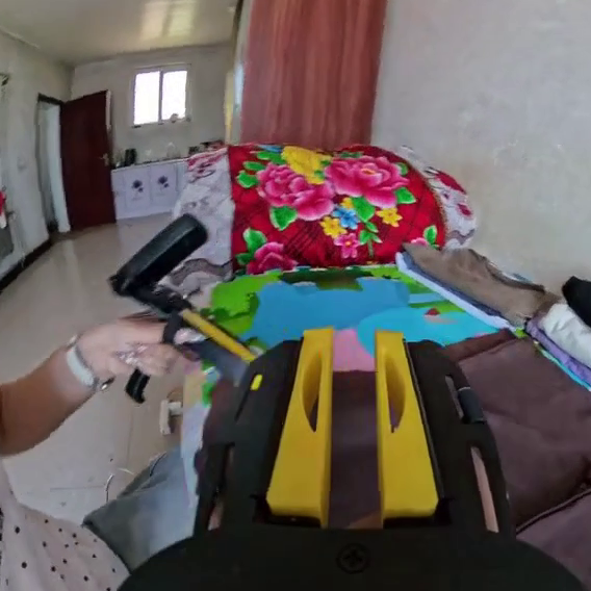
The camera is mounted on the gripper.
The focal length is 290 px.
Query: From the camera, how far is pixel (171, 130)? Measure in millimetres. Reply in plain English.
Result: It's about 4603 millimetres away.
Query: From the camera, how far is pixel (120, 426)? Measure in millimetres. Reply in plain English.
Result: It's about 1378 millimetres away.
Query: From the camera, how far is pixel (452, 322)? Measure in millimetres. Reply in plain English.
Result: It's about 766 millimetres away.
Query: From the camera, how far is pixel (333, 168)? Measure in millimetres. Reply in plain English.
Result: It's about 1301 millimetres away.
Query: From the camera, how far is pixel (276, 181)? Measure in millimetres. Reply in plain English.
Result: It's about 1157 millimetres away.
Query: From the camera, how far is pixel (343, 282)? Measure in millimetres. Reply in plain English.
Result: It's about 983 millimetres away.
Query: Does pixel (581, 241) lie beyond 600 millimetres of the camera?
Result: Yes
